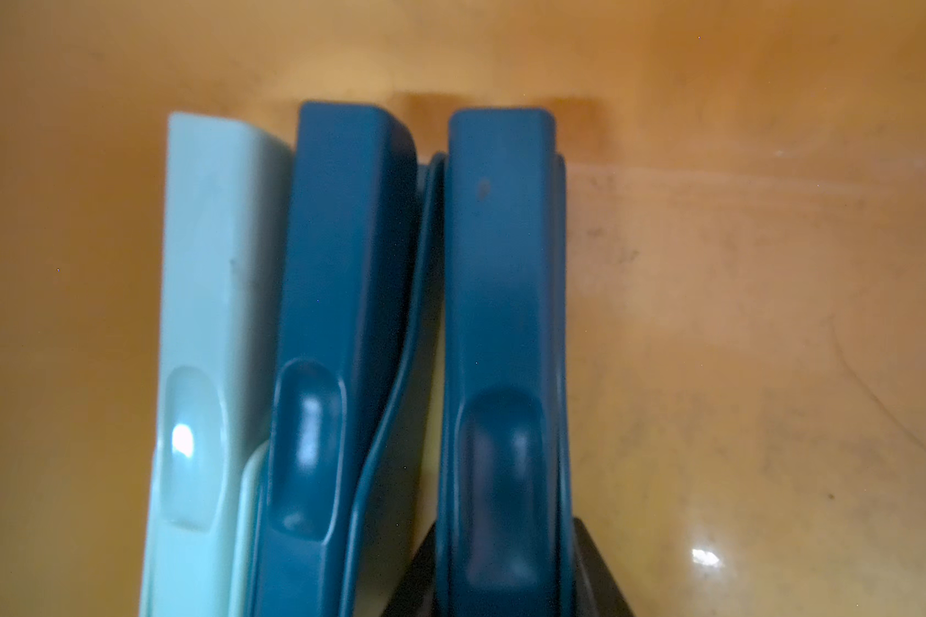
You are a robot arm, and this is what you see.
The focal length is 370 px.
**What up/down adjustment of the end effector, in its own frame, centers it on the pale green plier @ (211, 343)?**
up 1.9 in

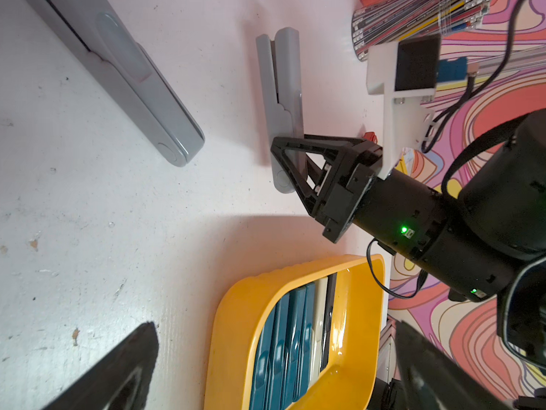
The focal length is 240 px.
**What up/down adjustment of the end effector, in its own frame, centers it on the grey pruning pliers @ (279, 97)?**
up 2.4 in

